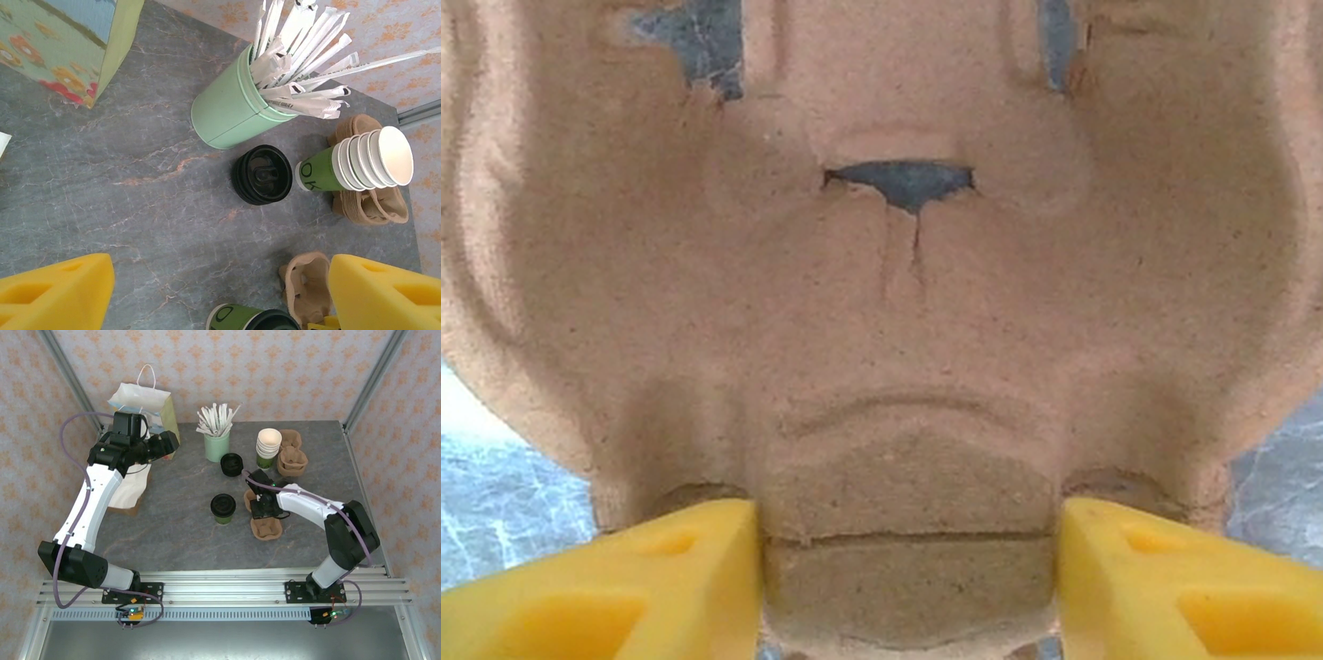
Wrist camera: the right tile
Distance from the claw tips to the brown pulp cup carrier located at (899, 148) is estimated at 0.05m.
